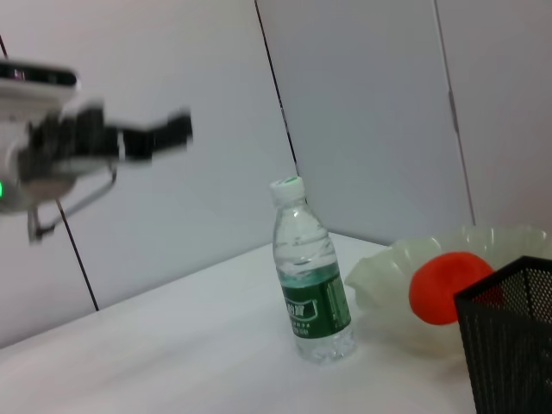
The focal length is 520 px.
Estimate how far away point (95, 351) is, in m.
0.69
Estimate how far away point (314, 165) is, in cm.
91.1
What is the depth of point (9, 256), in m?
0.79
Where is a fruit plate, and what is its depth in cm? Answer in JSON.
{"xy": [380, 278], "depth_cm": 58.2}
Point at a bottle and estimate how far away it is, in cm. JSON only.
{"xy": [305, 259], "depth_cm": 48.0}
